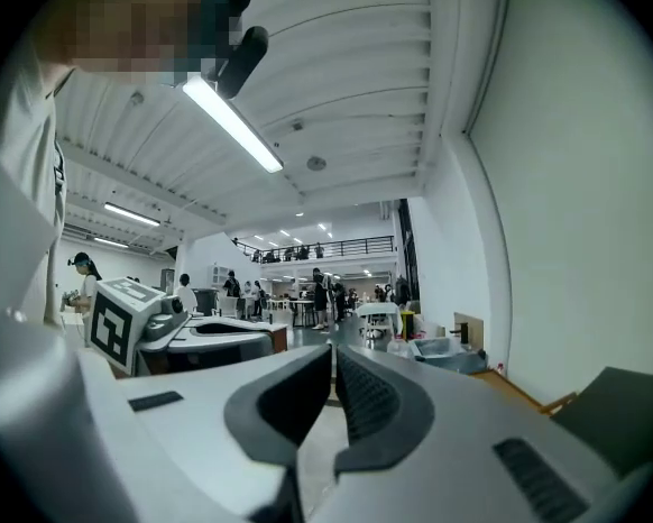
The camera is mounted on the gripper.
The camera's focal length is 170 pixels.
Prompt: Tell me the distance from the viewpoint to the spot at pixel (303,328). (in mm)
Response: I'd estimate 5023 mm.

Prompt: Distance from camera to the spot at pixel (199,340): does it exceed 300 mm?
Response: no

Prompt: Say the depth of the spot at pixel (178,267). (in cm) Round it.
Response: Approximately 400 cm.

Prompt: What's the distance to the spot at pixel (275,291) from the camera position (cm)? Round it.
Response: Maybe 519 cm.

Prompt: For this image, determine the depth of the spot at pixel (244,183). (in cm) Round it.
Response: Looks like 246 cm.

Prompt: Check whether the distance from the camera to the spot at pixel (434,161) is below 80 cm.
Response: no

